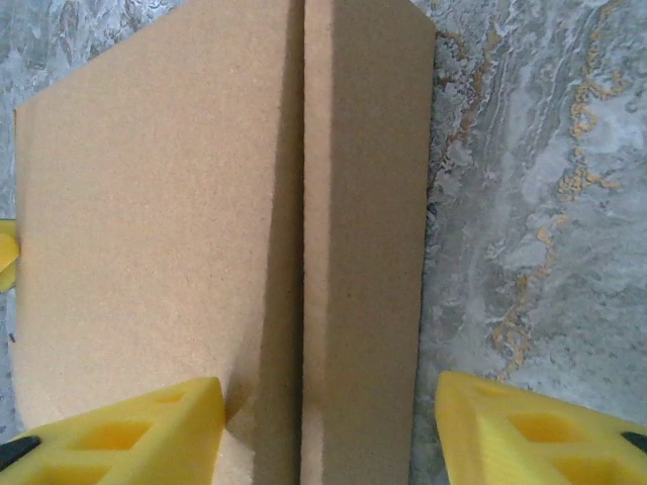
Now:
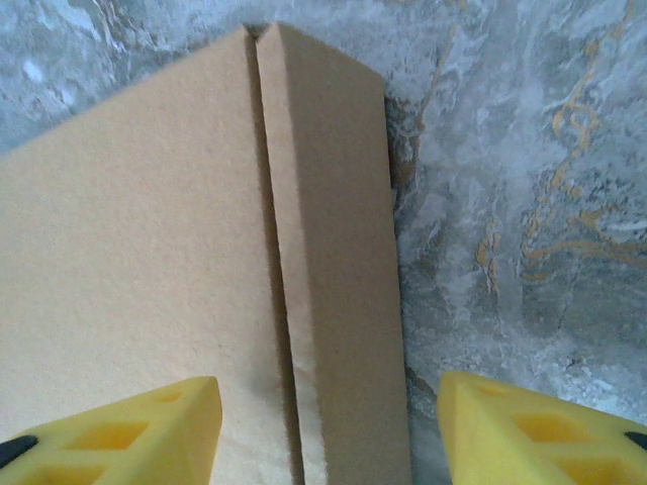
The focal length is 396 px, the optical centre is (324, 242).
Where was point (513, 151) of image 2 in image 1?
[462, 349]
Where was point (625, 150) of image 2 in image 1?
[551, 374]
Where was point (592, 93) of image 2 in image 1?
[524, 319]
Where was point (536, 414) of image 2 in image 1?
on the gripper
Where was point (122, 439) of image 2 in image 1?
on the gripper
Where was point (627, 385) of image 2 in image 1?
out of view
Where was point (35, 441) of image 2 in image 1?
on the gripper
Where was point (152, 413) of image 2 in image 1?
on the gripper
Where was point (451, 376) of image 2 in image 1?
on the gripper
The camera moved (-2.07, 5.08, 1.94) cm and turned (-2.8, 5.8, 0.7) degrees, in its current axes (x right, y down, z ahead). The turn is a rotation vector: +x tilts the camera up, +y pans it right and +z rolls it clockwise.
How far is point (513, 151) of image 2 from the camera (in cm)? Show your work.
In image 1: (462, 349)
Lens distortion: small
With the camera's turn undone = (462, 349) rotated by (2.8, -5.8, -0.7) degrees = (418, 324)
Shift in y = 324 - 151 = 173 px
Pixels from centre = 324 - 242 = 82 px
Depth = (focal length * move down - pixels from centre * move ahead) / shift = (396 * 5.08 - 82 * 1.94) / 173 = (2011.68 - 159.08) / 173 = 1852.6 / 173 = 10.7 cm
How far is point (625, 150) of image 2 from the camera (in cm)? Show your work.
In image 1: (551, 374)
Lens distortion: small
With the camera's turn undone = (551, 374) rotated by (2.8, -5.8, -0.7) degrees = (499, 344)
Shift in y = 344 - 150 = 194 px
Pixels from centre = 344 - 242 = 102 px
Depth = (focal length * move down - pixels from centre * move ahead) / shift = (396 * 5.08 - 102 * 1.94) / 194 = (2011.68 - 197.88) / 194 = 1813.8 / 194 = 9.3 cm
